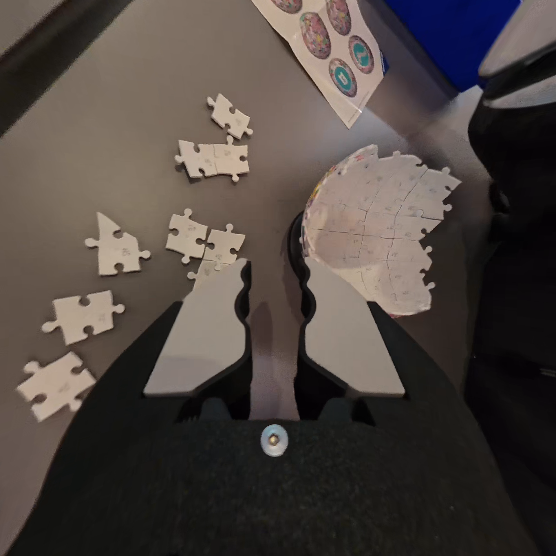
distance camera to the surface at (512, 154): 12.0 inches
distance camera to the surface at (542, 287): 13.2 inches
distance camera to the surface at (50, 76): 5.8 inches
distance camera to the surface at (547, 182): 11.7 inches
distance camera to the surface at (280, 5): 9.3 inches
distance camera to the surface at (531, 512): 10.1 inches
